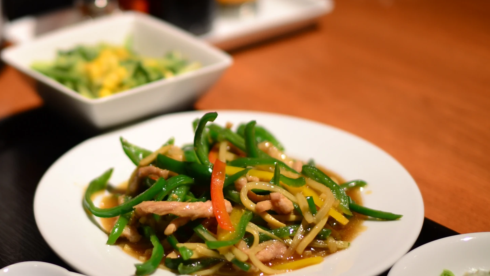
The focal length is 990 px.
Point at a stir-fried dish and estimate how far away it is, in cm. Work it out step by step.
Position in the image: (226, 206)
Opposite edges: (85, 201), (399, 215)
Size in the image = sqrt((399 - 85)^2 + (215 - 201)^2) = 314 px
Actual size ≈ 17.7 cm
Depth = focal length * actual size / size in the image = 990 * 17.7 / 314 = 55.8 cm
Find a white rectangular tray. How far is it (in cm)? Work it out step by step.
Position in the image: (226, 31)
Opposite edges: (3, 31), (332, 7)
Size in the image = sqrt((332 - 3)^2 + (31 - 7)^2) = 330 px
Actual size ≈ 28.5 cm
Depth = focal length * actual size / size in the image = 990 * 28.5 / 330 = 85.5 cm
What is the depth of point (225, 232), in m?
0.543
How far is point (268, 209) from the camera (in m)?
0.557
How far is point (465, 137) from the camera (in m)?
0.694
